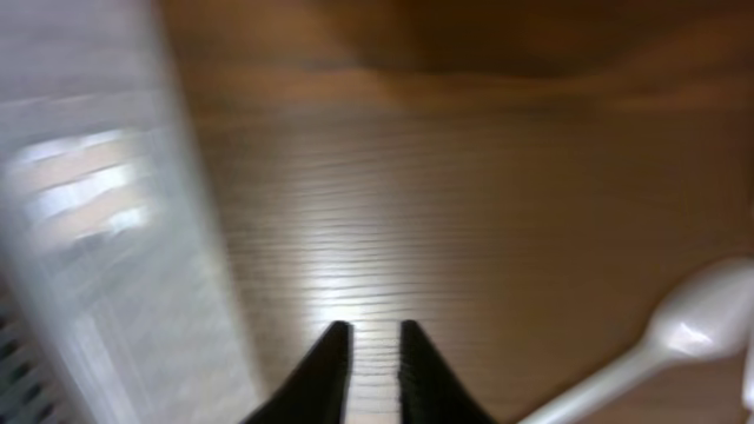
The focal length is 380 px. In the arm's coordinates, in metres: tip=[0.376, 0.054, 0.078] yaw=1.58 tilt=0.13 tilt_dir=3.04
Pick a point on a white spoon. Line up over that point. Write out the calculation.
White spoon: at (700, 324)
Going straight down, the gripper lands at: (371, 226)
Offset right in the image: about 0.172 m
Offset up in the image: about -0.053 m
Image right, in the arm's axes = (cos(yaw), sin(yaw)) = (cos(1.58), sin(1.58)) = (-0.009, 1.000)
Image up, in the arm's axes = (-sin(yaw), cos(yaw)) = (-1.000, -0.009)
Move = offset right * image right + offset up * image up = 0.172 * (-0.009, 1.000) + (-0.053) * (-1.000, -0.009) = (0.051, 0.172) m
Goal = tip + move = (0.376, 0.054) + (0.051, 0.172) = (0.427, 0.226) m
Distance to move = sqrt(0.051^2 + 0.172^2) = 0.179 m
Lined up to begin with (within 0.02 m)? 0.179 >= 0.02, so no
